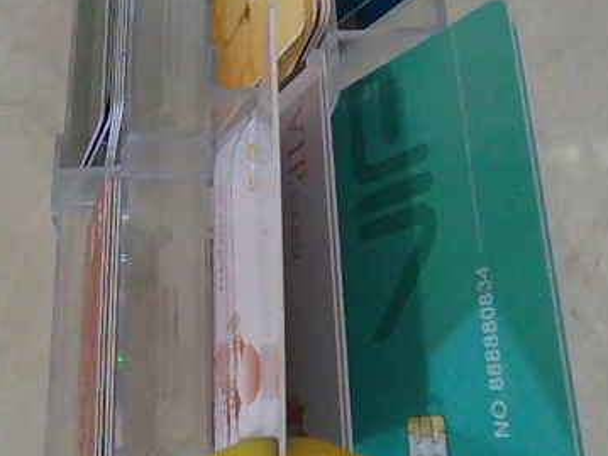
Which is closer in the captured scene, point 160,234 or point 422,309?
point 422,309

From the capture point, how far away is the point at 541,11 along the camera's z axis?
0.811 feet

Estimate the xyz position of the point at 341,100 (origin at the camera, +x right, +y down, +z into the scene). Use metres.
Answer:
(0.008, -0.028, 0.145)

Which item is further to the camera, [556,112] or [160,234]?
[556,112]

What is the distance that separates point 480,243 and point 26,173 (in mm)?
165

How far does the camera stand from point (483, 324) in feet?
0.359

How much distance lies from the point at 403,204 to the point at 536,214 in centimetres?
2.8

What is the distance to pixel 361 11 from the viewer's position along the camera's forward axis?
0.140 meters

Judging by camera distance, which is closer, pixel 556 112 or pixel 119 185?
pixel 119 185

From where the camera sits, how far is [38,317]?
20.6cm

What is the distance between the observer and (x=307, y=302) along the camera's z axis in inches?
4.86

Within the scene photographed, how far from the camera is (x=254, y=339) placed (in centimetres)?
13.3

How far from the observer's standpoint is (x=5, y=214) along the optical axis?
0.215m

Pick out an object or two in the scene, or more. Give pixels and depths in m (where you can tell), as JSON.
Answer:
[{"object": "clear tray", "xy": [165, 22]}, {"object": "teal card", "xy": [451, 278], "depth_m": 0.116}]

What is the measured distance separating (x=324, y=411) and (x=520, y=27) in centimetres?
18.2

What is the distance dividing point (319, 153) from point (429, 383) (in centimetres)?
4.6

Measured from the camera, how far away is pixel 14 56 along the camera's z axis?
23.2 centimetres

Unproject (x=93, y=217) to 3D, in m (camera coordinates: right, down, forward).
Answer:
(-0.066, -0.003, 0.205)
